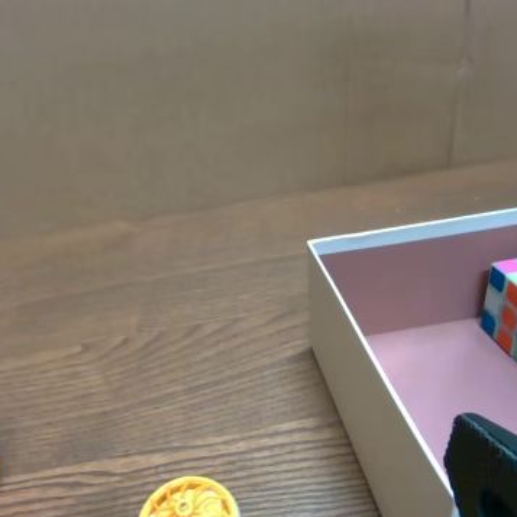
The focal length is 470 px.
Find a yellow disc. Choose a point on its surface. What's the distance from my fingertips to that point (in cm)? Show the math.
Where the fingertips would meet: pixel (216, 429), depth ≈ 9.5 cm
Yellow disc: pixel (193, 498), depth ≈ 23.9 cm
Ahead = object depth − fingertip depth = 23.9 − 9.5 = 14.4 cm
Right of the fingertips ≈ -1.3 cm
Down from the fingertips ≈ 8.7 cm
Total distance = √(ahead² + right² + down²) = √(14.4² + (-1.3)² + 8.7²) = 16.9 cm
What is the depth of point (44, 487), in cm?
28.3
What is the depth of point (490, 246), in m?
0.327
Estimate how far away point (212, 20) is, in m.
0.507
